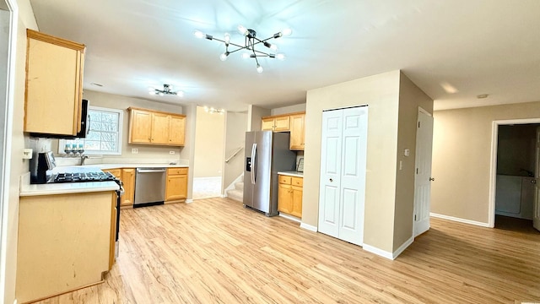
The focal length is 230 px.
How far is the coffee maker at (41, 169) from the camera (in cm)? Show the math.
Edges: (42, 151), (42, 183)
True size ≈ 31.8 cm
Size in the image = 183 - 151 = 32 px
Depth = focal length * true size / size in the image = 230 * 31.8 / 32 = 228.6 cm
